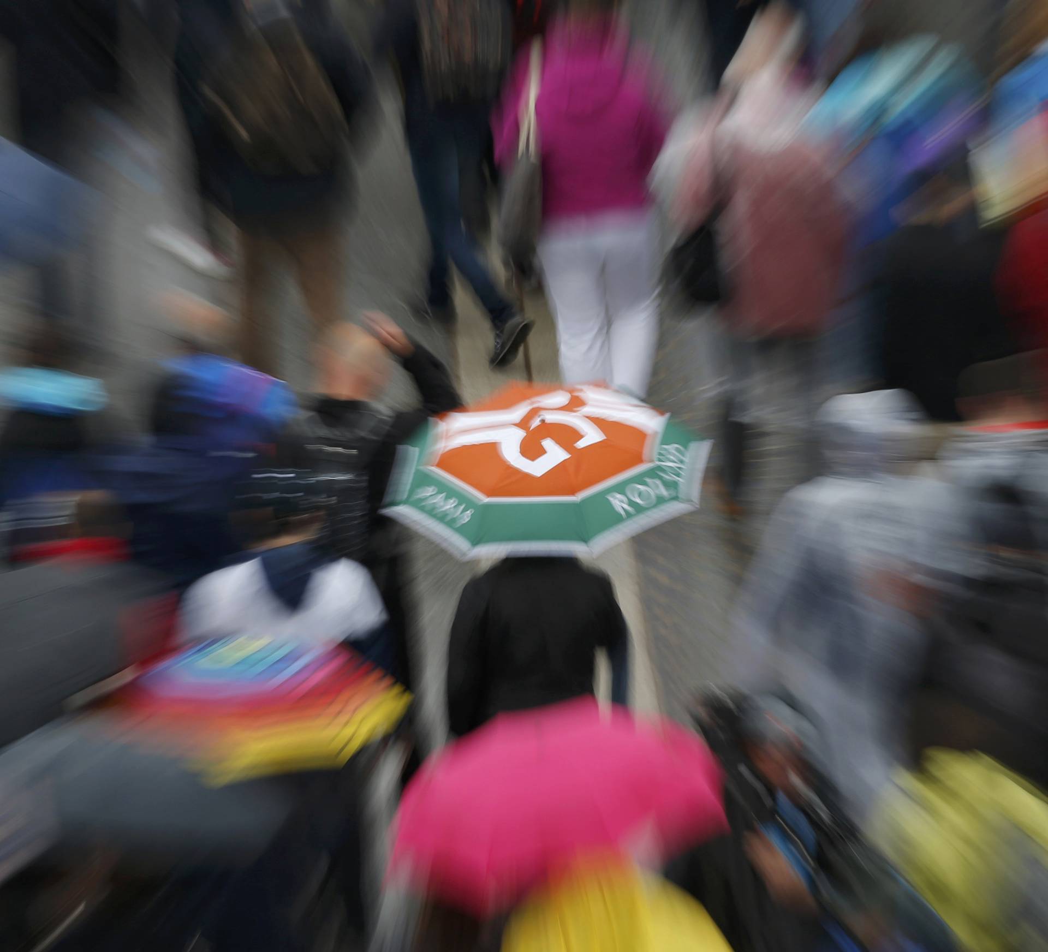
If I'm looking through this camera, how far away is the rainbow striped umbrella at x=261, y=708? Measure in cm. 199.4cm
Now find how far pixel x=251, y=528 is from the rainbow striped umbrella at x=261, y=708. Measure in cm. 105.9cm
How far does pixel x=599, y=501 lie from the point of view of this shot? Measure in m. 2.605m
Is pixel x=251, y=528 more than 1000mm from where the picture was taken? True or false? true
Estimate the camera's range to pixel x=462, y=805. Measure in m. 1.602m
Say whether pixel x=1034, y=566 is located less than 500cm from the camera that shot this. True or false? true
